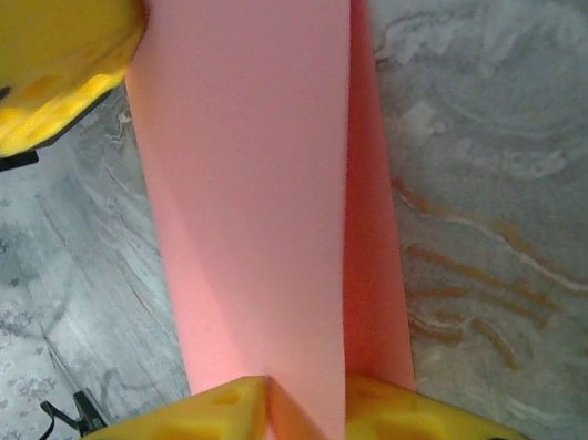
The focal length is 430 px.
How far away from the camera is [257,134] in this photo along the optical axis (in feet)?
0.287

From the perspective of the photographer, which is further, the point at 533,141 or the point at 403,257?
the point at 403,257

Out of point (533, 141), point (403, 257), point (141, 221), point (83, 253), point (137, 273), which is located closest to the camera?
point (533, 141)

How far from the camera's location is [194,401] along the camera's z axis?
76 millimetres

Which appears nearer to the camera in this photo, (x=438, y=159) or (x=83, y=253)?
(x=438, y=159)

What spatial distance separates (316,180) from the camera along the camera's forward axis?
78 mm

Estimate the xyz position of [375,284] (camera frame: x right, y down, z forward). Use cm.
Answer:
(1.4, 1.1, 7.5)

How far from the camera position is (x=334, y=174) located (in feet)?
0.244

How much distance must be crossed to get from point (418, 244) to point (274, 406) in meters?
0.050

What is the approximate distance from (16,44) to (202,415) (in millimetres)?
82

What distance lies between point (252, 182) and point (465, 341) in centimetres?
5.2

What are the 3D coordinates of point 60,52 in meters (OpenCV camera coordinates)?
(-0.051, -0.036, 0.094)

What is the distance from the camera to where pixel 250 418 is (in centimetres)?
7.0

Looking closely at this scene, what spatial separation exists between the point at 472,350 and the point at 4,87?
4.03 inches

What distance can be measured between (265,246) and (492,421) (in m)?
0.053

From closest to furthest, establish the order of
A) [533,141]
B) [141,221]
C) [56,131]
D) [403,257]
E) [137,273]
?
[533,141] < [403,257] < [56,131] < [141,221] < [137,273]

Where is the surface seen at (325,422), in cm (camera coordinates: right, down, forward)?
(0.6, 3.8, 8.0)

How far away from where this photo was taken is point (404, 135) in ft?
0.213

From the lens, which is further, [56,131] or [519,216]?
[56,131]

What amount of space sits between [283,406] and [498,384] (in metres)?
0.045

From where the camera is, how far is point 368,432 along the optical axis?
0.214ft

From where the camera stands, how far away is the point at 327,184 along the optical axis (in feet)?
0.250

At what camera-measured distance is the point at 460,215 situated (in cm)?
6.2
